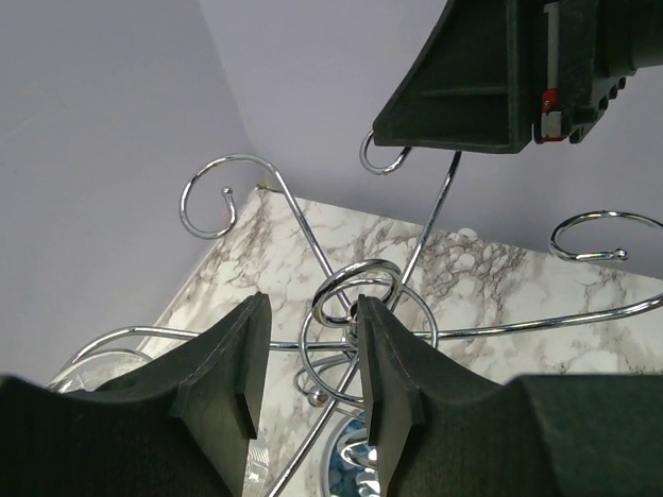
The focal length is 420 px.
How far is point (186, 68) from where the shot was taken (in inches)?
21.24

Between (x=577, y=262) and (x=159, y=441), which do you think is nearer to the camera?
(x=159, y=441)

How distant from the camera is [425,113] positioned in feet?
0.638

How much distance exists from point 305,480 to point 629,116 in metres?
0.500

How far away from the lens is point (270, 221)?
675 millimetres

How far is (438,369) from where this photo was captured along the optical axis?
8.2cm

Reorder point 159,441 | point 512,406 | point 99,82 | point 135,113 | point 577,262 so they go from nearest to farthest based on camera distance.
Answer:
point 512,406 → point 159,441 → point 99,82 → point 135,113 → point 577,262

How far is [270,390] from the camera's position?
49.8 centimetres

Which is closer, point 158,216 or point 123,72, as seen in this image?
point 123,72

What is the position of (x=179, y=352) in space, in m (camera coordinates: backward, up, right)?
(-0.092, -0.023, -0.034)

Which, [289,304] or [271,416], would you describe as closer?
[271,416]

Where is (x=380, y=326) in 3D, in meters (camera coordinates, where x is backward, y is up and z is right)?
(-0.108, -0.020, 0.013)

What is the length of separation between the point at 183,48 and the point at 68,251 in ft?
0.939

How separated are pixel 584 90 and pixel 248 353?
136mm

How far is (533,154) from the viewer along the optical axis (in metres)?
0.494

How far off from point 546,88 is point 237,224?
0.578m

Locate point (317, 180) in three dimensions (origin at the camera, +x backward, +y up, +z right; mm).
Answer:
(-703, 115, -24)

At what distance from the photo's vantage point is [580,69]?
13.5 cm

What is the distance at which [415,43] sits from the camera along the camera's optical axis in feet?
1.504

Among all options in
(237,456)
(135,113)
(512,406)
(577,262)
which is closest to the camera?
(512,406)

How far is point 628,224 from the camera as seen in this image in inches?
20.03

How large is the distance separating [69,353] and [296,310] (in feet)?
0.905

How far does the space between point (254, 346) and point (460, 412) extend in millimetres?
80
